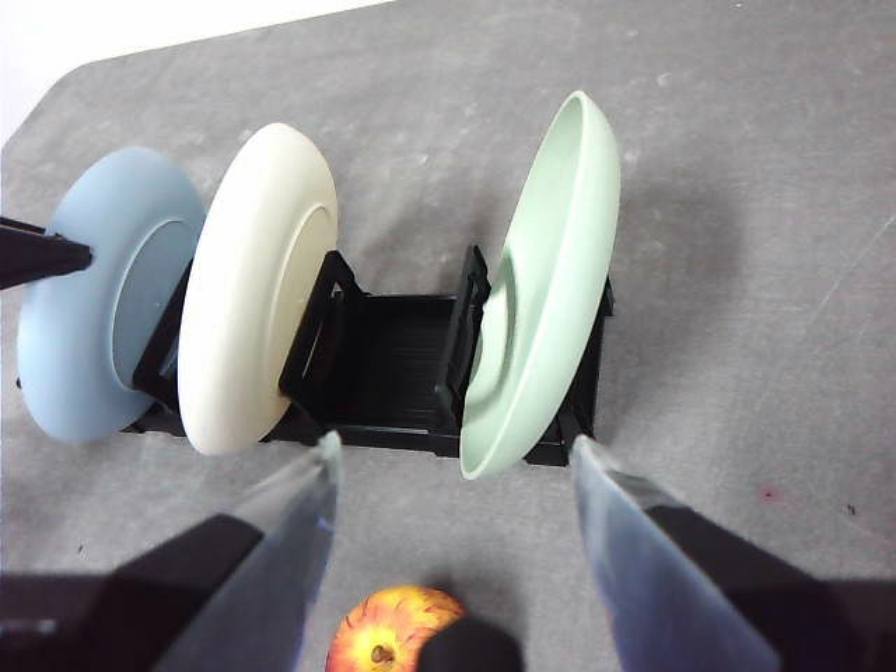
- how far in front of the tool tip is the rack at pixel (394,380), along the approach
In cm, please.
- Around 28.6 cm to go.
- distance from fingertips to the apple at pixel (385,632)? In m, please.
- 0.196 m in a straight line.
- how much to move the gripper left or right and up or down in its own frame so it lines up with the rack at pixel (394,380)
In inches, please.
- You'd move 1.8 in to the left and 4.7 in down.
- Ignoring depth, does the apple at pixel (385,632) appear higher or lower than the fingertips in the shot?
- In the shot, the apple at pixel (385,632) appears lower than the fingertips.
